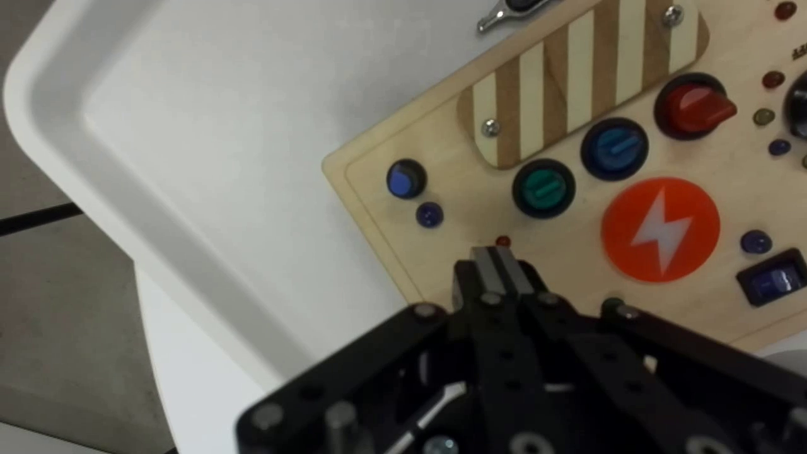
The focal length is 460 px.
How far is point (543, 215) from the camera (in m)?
0.171
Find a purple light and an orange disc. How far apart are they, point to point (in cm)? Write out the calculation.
Purple light: at (430, 215), depth ≈ 17.9 cm
Orange disc: at (685, 243), depth ≈ 16.6 cm
Gap in the image plane ≈ 9.1 cm
Depth gap = 17.9 − 16.6 = 1.3 cm
Distance = √(gap in the image plane² + depth gap²) = √(9.1² + 1.3²) = 9.2 cm
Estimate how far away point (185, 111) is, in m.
0.222
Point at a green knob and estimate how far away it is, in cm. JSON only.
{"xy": [543, 187], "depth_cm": 15.5}
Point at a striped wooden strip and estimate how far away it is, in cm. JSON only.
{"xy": [554, 87], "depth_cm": 15.9}
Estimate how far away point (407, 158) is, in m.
0.178
